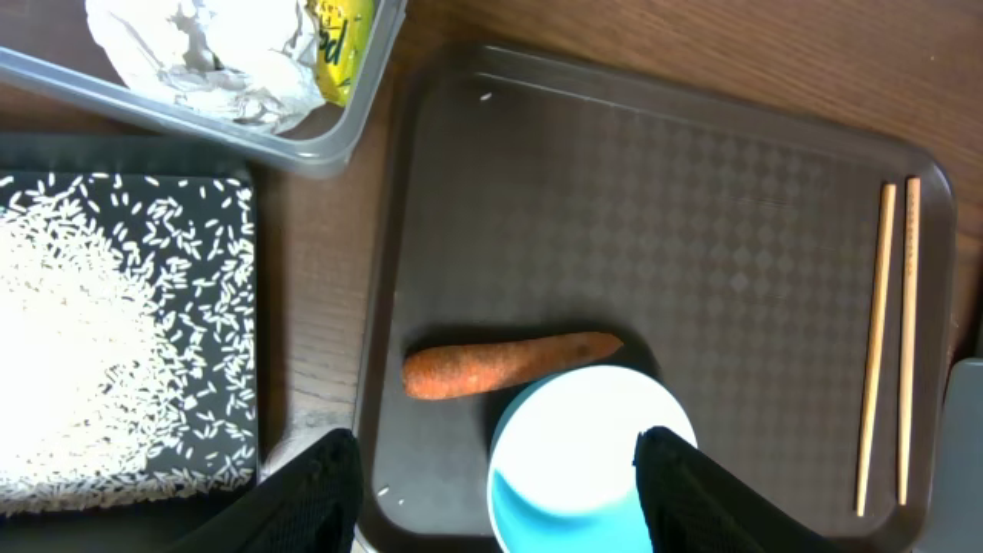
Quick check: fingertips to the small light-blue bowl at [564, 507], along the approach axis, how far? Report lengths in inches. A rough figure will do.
Approx. 6 in.
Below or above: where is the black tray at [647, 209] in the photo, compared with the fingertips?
The black tray at [647, 209] appears above the fingertips in the photo.
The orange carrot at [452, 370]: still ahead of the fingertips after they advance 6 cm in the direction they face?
Yes.
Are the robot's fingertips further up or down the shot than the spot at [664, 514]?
The robot's fingertips are further up in the shot.
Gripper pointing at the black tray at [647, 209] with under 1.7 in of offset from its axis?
No.
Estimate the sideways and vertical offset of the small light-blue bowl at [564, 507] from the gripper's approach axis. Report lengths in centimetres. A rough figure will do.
The alignment correction needed for the small light-blue bowl at [564, 507] in gripper coordinates is 4 cm to the right and 19 cm down.
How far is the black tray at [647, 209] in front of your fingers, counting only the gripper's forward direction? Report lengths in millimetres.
Looks like 238 mm.
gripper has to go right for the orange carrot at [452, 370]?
No.
